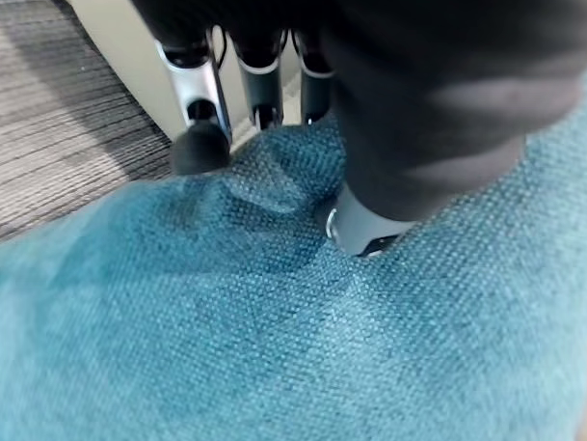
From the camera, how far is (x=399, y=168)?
64 mm

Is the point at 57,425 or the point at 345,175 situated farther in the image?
the point at 57,425

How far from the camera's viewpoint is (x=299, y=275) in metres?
0.12

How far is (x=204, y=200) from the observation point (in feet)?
0.38

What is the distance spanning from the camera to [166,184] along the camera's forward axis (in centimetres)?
12.2

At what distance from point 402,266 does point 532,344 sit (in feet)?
0.17

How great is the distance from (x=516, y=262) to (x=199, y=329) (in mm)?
119

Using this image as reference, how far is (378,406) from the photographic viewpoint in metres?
0.11

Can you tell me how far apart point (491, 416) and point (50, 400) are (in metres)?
0.17

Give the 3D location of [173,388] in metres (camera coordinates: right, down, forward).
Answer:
(-0.046, 0.065, 0.114)

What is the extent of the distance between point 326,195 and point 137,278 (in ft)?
0.27

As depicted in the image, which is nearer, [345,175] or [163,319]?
[345,175]

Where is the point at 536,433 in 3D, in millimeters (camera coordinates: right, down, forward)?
(96, 84, 112)

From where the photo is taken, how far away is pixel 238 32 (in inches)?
3.05

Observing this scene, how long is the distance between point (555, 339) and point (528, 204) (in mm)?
51

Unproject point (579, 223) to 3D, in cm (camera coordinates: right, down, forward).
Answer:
(9.9, 0.1, 10.2)

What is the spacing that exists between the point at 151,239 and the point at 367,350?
0.09 meters

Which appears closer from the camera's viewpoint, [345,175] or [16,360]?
[345,175]

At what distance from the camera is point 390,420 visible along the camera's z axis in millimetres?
109

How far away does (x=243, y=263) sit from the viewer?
0.12m

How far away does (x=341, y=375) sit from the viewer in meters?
0.11
